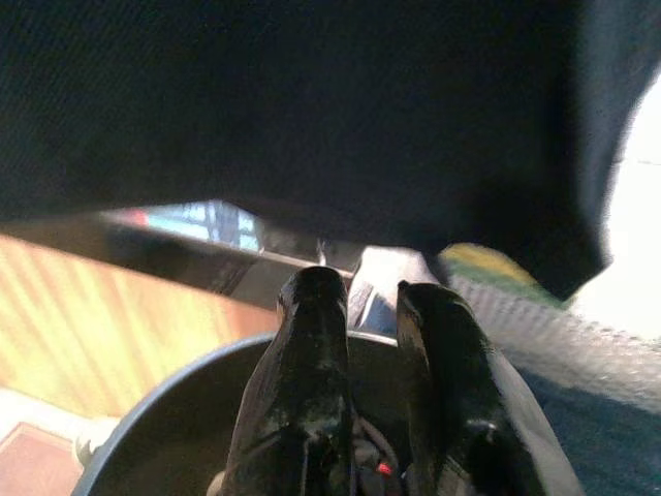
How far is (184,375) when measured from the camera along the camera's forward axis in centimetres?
27.8

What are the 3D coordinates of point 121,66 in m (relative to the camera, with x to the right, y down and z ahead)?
(-0.037, -0.032, 0.070)

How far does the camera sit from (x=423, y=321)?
0.253 ft

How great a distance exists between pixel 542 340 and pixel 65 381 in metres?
1.001

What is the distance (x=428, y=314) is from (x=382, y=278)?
243mm

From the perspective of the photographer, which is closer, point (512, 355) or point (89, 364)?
point (512, 355)

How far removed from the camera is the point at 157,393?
0.269 meters

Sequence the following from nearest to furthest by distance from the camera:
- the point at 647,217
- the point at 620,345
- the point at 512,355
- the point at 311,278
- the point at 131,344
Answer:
the point at 311,278
the point at 647,217
the point at 620,345
the point at 512,355
the point at 131,344

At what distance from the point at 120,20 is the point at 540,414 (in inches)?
3.56

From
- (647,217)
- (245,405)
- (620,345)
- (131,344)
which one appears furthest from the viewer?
(131,344)

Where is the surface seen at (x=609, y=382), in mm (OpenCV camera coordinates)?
(171, 83, 257)

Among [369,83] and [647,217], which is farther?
[647,217]

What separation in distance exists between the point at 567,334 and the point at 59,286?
818mm

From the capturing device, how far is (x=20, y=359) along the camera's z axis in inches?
35.62

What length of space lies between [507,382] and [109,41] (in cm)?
8.4

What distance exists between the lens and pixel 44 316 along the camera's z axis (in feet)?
2.679

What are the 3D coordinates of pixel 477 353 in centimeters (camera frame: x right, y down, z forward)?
(2.3, 1.7, 6.7)

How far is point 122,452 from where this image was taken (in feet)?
0.794

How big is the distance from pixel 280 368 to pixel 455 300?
0.039m

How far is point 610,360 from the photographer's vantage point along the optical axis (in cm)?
24.4

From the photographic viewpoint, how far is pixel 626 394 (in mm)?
258

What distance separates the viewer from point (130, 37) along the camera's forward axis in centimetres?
6.6

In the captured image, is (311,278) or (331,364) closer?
(331,364)
